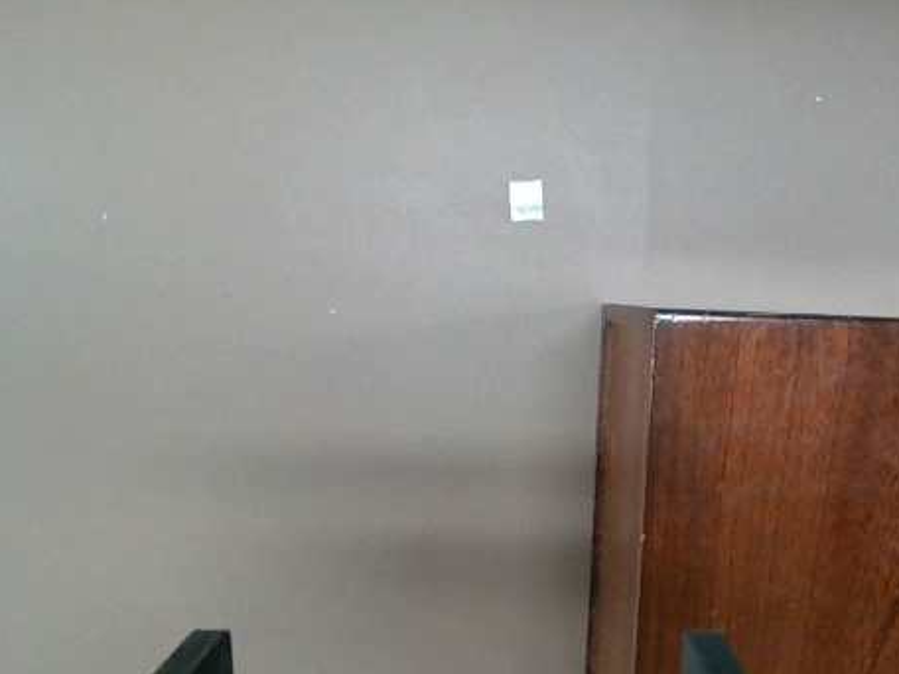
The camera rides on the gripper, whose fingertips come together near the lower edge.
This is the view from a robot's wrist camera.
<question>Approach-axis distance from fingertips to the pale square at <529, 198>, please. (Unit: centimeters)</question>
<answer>41.7 centimeters</answer>
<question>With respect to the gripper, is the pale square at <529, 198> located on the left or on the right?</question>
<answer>Right</answer>
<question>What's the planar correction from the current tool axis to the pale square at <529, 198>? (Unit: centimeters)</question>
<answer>Right 2.6 centimeters; up 15.3 centimeters</answer>
